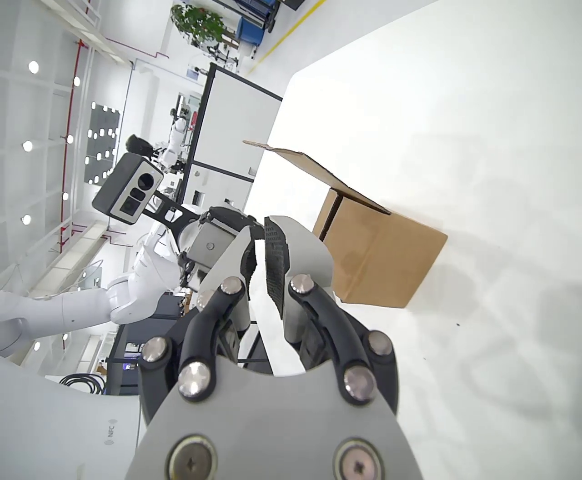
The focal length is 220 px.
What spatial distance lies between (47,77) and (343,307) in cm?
629.2

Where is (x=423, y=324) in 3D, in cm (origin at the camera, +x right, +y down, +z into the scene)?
(12.7, 8.3, 18.6)

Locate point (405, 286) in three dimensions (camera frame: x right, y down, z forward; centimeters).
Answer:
(11.2, 5.0, 19.1)

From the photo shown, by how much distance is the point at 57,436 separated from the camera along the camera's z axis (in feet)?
0.856

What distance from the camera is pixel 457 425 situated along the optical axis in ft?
0.474

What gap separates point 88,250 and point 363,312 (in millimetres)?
6748

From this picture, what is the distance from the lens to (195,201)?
967mm

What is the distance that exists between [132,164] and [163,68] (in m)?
6.267

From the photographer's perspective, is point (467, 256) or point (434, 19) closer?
point (467, 256)

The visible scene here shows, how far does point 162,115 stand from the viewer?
202.65 inches

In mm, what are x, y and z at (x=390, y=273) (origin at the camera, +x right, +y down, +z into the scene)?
(91, 35, 178)

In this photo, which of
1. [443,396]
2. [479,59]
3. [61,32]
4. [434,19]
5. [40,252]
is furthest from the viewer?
[40,252]

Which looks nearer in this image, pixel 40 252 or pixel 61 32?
pixel 61 32

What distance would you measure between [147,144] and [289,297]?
2.661 meters

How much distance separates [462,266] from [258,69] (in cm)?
460.0

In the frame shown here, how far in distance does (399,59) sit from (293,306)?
357 millimetres

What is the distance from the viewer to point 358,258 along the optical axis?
16.7 centimetres

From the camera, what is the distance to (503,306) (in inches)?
5.50

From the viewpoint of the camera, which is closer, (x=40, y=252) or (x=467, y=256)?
(x=467, y=256)

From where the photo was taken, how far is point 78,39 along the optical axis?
3.915m

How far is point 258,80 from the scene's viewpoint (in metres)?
3.600

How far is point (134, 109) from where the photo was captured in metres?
4.946

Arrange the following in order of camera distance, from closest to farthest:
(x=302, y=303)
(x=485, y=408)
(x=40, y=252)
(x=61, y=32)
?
(x=302, y=303) → (x=485, y=408) → (x=61, y=32) → (x=40, y=252)
